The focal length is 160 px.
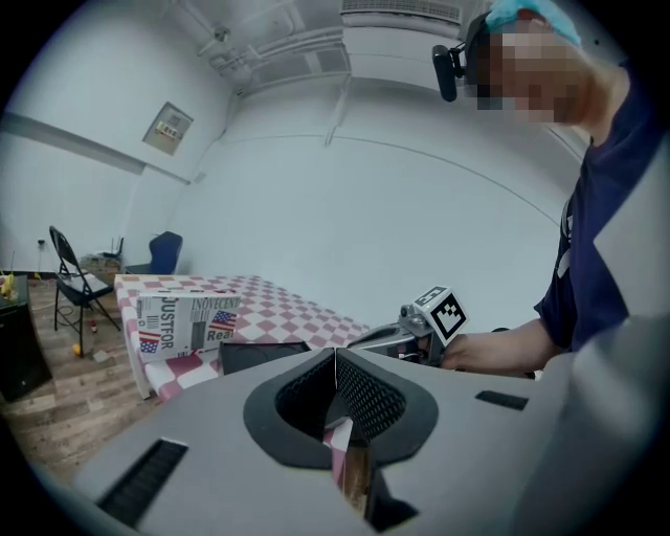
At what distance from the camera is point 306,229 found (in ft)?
3.891

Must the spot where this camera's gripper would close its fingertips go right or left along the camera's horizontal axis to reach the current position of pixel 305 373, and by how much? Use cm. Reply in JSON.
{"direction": "left", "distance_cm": 2.3}

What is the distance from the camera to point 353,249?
1.095m

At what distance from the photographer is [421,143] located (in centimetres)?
98.0

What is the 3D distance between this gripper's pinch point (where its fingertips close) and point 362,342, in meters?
0.149

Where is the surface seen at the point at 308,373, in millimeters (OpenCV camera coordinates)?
(-14, 55, 74)

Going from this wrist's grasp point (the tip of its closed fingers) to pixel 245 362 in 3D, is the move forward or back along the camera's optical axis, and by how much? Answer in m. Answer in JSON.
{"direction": "forward", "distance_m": 0.188}

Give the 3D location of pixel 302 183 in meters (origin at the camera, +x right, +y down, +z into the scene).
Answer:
(-0.271, -0.716, 1.213)

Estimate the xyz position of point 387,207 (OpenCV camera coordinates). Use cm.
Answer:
(37.8, -43.5, 104.4)

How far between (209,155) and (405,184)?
8.472ft

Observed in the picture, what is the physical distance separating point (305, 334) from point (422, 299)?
0.550 metres

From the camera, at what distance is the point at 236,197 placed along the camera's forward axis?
1.397 m

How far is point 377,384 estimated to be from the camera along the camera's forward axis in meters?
0.063

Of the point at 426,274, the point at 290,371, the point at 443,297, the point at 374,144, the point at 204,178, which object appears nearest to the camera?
the point at 290,371

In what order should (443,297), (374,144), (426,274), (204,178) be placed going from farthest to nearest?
(204,178)
(374,144)
(426,274)
(443,297)

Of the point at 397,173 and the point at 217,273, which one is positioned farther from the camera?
the point at 217,273

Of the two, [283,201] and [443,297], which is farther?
[283,201]

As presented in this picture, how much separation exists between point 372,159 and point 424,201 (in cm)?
52.1

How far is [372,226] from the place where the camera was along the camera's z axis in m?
1.067

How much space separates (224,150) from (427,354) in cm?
268.1

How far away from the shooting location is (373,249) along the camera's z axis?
1.063 m

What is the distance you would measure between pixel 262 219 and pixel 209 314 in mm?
1163

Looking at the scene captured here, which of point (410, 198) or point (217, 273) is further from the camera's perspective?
point (217, 273)

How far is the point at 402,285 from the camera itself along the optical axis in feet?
3.316

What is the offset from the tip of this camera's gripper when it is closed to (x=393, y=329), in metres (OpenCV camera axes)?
(0.097, 0.054, 0.153)

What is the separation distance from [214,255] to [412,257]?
186.2cm

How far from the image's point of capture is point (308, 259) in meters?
1.174
